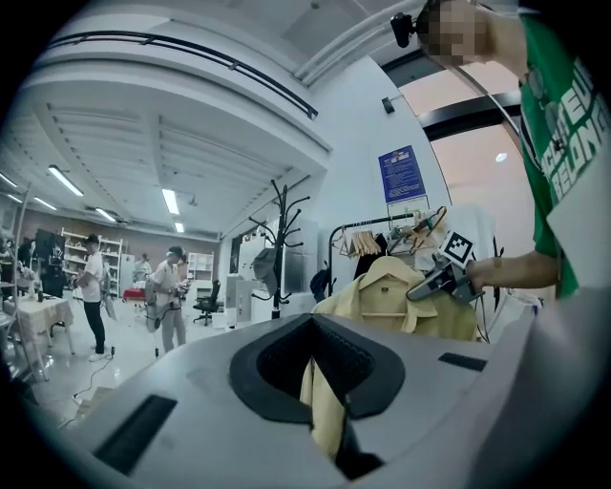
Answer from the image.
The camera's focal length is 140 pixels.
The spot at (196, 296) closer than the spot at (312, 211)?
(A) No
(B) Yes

A

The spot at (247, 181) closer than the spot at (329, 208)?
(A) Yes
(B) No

B

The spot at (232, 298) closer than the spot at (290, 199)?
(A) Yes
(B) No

A

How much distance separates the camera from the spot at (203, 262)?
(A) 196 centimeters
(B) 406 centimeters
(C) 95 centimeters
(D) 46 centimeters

B

